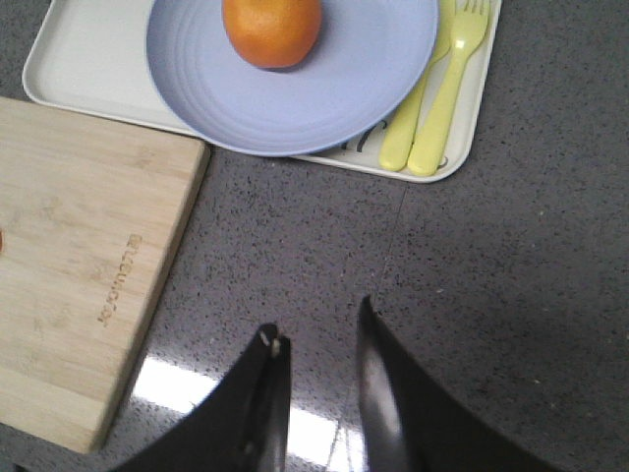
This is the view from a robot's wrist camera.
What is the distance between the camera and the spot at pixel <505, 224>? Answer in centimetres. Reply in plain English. Along the camera's viewing axis, the spot at pixel <505, 224> is 34.7 centimetres out.
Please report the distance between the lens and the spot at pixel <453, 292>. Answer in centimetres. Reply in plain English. In this image, the depth of the spot at pixel <453, 292> is roughly 33.9 centimetres.
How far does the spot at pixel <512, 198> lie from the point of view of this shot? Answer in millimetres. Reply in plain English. The spot at pixel <512, 198> has a depth from the camera of 351 millimetres.
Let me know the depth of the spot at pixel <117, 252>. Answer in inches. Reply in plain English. From the viewpoint of this photo, the spot at pixel <117, 252> is 14.3 inches away.
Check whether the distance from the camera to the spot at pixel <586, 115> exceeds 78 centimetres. no
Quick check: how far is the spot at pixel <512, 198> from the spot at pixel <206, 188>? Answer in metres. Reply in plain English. The segment joining the spot at pixel <512, 198> and the spot at pixel <206, 188> has a length of 0.230 metres.
